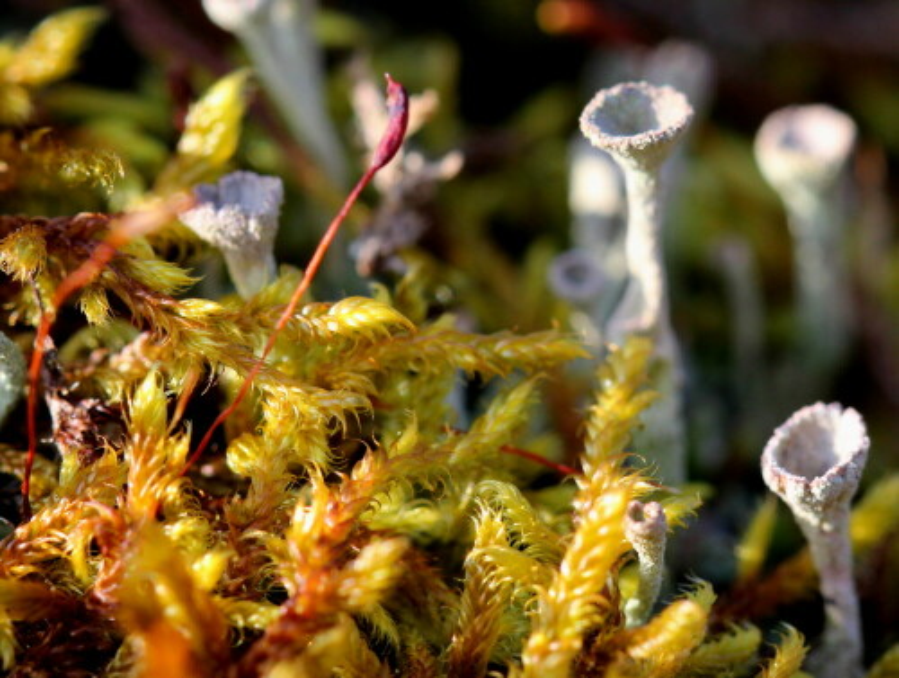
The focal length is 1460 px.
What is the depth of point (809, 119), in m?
0.077
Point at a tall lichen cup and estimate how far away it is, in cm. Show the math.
Position in the image: (646, 292)
Opposite edges: (631, 83), (671, 482)
Apparent span = √((671 − 631)² + (482 − 83)²) = 401 px
Real span ≈ 1.7 cm
Distance from the camera = focal length × real span ÷ apparent span = 1460 × 1.7 ÷ 401 = 6.2 cm
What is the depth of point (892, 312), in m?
0.085
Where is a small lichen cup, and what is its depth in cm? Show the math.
Position in the image: (813, 218)
Opposite edges: (802, 107), (829, 369)
Apparent span = √((829 − 802)² + (369 − 107)²) = 263 px
Real span ≈ 1.4 cm
Distance from the camera = focal length × real span ÷ apparent span = 1460 × 1.4 ÷ 263 = 7.8 cm
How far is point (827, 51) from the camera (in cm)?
9.8
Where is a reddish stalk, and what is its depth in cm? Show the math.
Position in the image: (322, 247)
Opposite edges: (182, 473), (405, 92)
Apparent span = √((405 − 182)² + (473 − 92)²) = 441 px
Real span ≈ 1.8 cm
Distance from the camera = focal length × real span ÷ apparent span = 1460 × 1.8 ÷ 441 = 6.0 cm
